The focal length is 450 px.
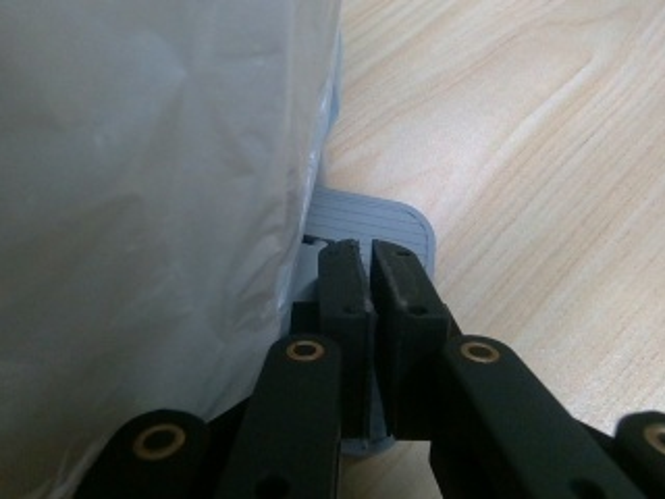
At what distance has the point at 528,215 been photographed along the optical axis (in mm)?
136

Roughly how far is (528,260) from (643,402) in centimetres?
4.3

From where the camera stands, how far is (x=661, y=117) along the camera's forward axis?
14.6 cm

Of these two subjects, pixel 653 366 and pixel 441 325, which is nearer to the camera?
pixel 441 325

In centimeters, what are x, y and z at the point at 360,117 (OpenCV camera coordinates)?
(1.0, -4.8, 16.6)

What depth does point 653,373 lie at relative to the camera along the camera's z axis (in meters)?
0.109

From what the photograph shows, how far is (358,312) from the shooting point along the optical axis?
7.7 centimetres

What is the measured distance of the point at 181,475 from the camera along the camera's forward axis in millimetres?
51

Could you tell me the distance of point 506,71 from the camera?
16.6 cm

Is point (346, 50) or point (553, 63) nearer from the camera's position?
point (553, 63)

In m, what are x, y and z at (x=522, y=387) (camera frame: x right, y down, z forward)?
(0.026, 0.019, 0.062)

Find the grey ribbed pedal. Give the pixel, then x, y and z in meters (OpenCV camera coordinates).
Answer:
[373,213], at (0.011, -0.010, 0.126)

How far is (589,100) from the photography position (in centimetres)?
15.4

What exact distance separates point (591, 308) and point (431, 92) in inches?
3.65

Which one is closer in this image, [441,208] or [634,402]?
[634,402]

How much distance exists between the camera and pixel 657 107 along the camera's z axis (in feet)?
0.486

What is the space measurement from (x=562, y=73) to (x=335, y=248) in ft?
0.393

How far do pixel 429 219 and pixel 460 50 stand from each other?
0.079 m
